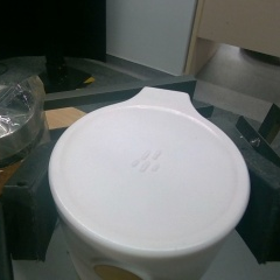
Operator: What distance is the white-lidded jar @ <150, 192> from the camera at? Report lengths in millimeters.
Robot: 68
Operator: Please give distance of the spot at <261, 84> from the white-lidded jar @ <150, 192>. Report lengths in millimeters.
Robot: 2032
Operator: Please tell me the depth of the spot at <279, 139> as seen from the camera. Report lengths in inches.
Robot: 58.4
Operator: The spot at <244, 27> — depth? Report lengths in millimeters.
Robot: 1380
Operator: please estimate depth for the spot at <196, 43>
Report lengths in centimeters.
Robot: 166.9
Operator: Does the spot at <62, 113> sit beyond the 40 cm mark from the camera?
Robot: yes
